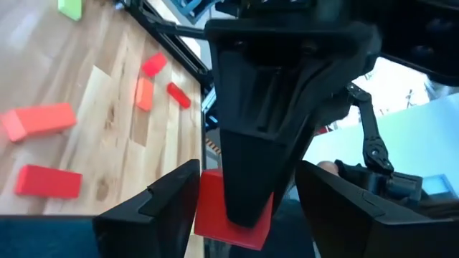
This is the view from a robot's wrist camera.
Question: What distance separates the orange block near x=34, y=121 from the camera? Say it as you would aloud.
Answer: twenty-six centimetres

Question: Lateral offset direction of the orange block near x=34, y=121 relative to the TCP: left or right?
Answer: left

